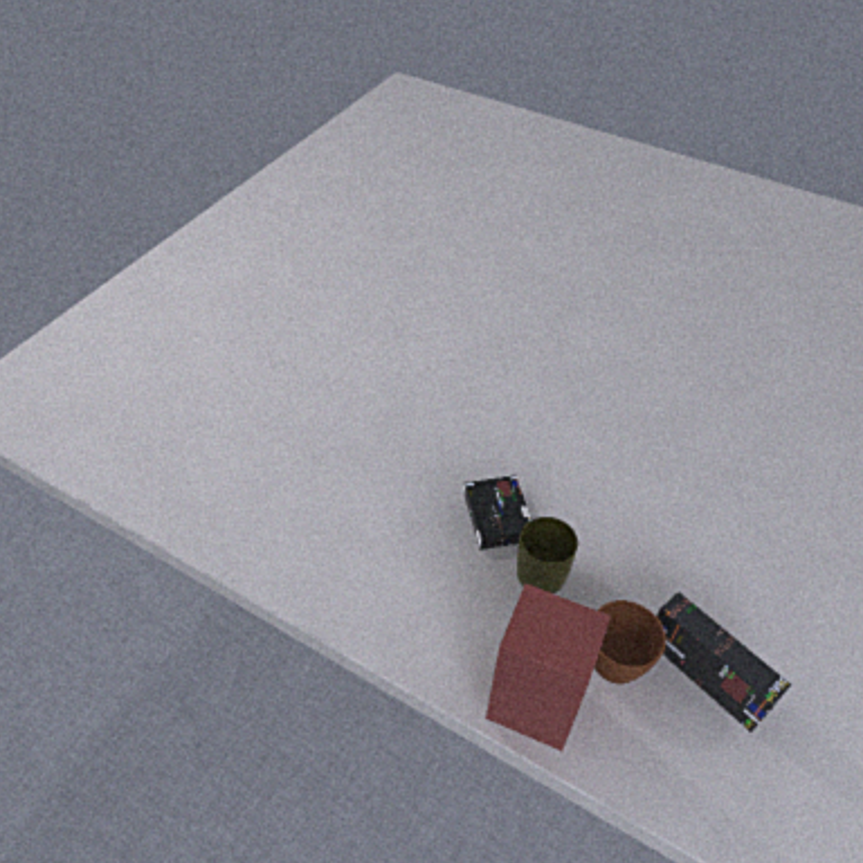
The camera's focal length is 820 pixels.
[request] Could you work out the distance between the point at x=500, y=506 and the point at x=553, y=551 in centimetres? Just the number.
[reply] 7.2
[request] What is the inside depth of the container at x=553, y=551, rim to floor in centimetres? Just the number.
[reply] 5.6
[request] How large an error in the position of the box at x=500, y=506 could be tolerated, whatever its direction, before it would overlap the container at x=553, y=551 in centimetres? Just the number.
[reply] 1.1
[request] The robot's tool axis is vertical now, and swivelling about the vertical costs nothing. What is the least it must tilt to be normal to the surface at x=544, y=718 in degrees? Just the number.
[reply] 90
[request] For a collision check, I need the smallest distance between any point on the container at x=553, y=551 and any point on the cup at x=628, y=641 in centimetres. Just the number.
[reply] 5.0
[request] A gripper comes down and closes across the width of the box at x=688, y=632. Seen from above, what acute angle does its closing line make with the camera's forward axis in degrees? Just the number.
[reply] 49
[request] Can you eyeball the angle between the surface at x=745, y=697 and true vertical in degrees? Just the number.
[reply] 1
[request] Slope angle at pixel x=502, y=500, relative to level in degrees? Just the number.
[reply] 0
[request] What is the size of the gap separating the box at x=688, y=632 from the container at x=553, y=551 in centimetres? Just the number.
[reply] 8.9
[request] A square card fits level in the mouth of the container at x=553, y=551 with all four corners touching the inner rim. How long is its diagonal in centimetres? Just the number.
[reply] 5.2
